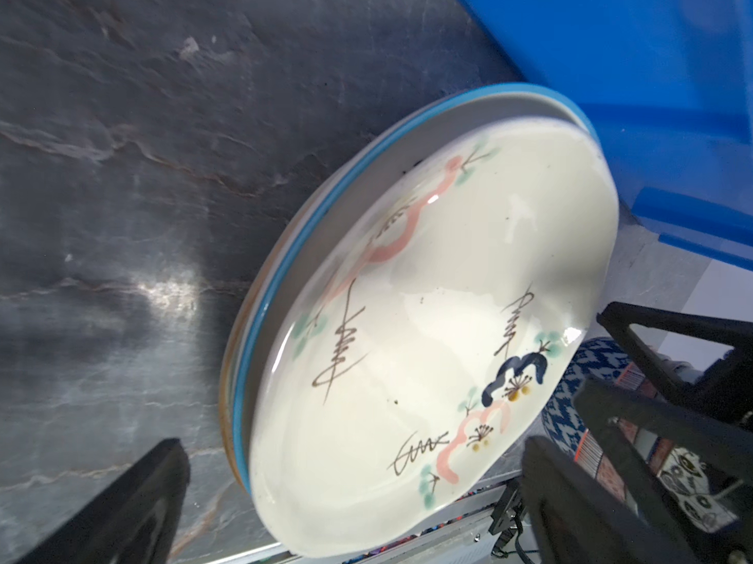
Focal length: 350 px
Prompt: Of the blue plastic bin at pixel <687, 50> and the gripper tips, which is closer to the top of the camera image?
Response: The blue plastic bin at pixel <687, 50> is nearer the top of the camera image than the gripper tips.

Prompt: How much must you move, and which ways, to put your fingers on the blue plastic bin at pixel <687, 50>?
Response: Head 10.6 cm to the right, 9.4 cm up and 6.0 cm forward.

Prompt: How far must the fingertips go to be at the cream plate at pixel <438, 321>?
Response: Distance is 7.9 cm.

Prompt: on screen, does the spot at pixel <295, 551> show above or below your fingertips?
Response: The spot at pixel <295, 551> appears below the fingertips in the picture.

